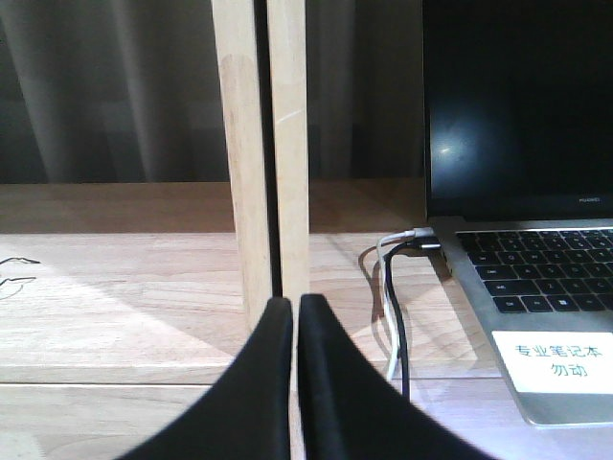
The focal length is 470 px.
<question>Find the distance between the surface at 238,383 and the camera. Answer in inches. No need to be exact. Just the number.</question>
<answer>3</answer>
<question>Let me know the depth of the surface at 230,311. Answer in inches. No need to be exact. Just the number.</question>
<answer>15</answer>
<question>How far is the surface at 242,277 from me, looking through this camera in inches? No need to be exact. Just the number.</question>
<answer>11</answer>
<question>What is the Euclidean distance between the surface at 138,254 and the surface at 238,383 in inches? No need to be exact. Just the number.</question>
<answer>16</answer>
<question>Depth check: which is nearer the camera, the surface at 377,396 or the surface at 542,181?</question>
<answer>surface at 377,396</answer>
